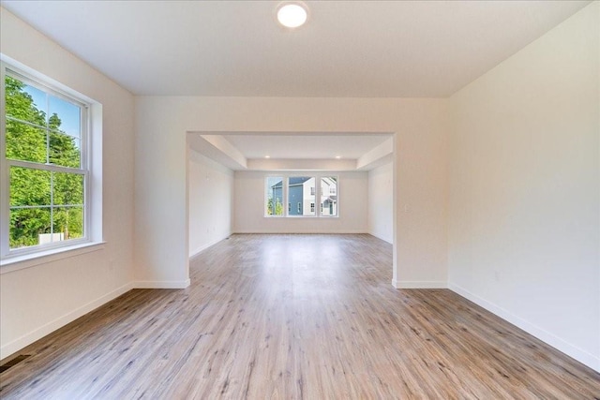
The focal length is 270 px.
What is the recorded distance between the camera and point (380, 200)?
841 cm

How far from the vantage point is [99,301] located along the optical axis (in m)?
2.98

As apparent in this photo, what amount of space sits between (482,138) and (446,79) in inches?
31.1

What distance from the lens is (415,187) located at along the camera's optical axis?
12.0ft

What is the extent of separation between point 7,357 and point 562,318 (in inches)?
168

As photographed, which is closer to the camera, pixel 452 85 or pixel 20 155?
pixel 20 155

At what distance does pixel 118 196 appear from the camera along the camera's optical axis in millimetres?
3309

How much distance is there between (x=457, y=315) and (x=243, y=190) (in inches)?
305

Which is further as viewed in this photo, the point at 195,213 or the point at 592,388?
the point at 195,213

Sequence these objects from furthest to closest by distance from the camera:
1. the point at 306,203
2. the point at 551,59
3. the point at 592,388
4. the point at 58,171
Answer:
the point at 306,203 → the point at 58,171 → the point at 551,59 → the point at 592,388

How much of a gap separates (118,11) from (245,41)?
94 cm

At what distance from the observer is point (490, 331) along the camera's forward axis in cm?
244

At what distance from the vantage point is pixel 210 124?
11.9ft

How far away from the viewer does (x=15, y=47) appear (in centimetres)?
207

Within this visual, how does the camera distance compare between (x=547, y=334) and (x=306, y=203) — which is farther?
(x=306, y=203)

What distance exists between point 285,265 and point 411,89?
11.4 feet

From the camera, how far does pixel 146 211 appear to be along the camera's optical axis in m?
3.60

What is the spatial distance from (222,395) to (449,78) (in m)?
3.67

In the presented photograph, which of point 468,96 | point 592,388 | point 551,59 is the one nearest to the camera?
point 592,388

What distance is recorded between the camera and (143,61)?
8.82ft

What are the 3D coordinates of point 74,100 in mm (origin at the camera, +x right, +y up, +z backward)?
(-2391, 1054, -2820)

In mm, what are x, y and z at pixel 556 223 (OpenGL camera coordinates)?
(2086, -191, -2164)

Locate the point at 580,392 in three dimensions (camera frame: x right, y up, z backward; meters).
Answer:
(1.75, -1.20, -1.66)
